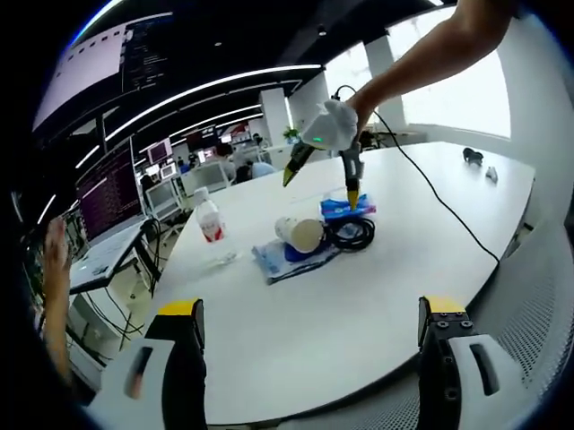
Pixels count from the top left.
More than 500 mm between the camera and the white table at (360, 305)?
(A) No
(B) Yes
A
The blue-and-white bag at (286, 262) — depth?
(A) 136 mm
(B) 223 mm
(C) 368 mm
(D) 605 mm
C
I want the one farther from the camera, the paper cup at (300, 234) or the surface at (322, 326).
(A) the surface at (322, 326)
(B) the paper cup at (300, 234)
B
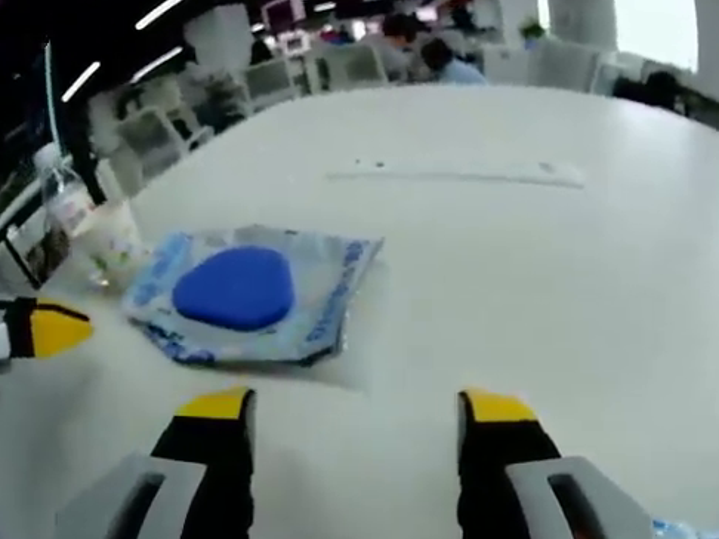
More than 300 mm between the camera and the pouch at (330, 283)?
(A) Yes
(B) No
B
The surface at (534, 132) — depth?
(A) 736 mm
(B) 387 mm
B
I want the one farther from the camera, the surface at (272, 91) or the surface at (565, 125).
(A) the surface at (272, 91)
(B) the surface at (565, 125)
A
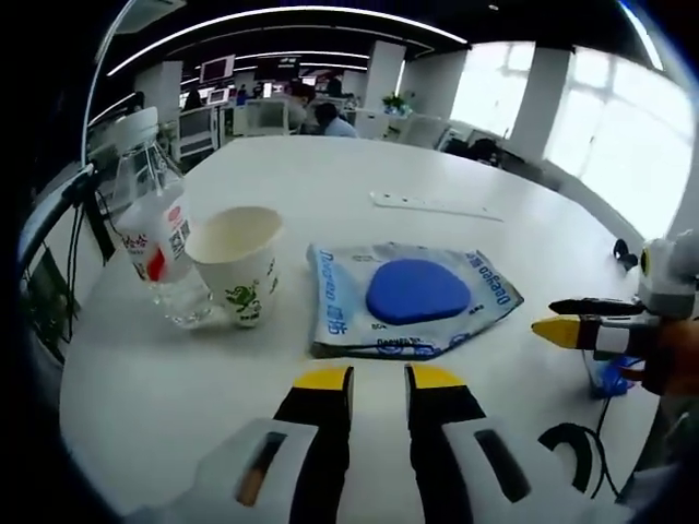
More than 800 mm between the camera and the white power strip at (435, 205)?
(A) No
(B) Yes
A
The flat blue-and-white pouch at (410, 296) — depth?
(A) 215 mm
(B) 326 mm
A
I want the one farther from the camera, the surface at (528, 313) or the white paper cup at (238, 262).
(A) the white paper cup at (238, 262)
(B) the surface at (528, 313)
B
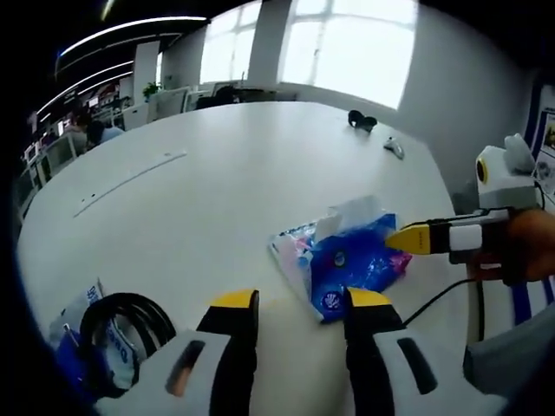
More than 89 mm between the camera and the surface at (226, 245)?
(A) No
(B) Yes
B
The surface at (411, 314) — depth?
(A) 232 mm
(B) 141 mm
B
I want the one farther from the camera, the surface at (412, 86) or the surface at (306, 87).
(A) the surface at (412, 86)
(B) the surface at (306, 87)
B
